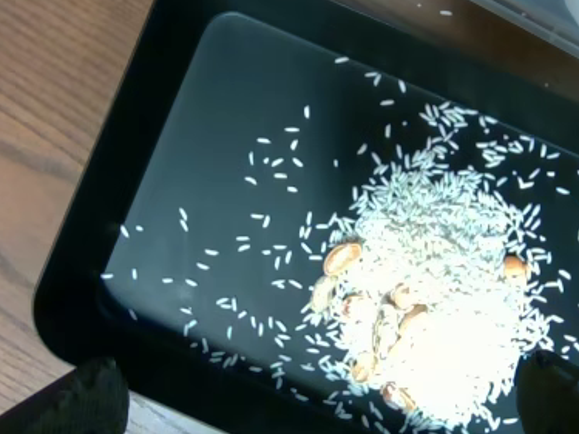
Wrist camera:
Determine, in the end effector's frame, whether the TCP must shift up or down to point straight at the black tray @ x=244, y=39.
up
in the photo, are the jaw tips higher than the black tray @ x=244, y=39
no
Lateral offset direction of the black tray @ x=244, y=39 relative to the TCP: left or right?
left
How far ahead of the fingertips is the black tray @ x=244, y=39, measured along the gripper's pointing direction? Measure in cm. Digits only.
19
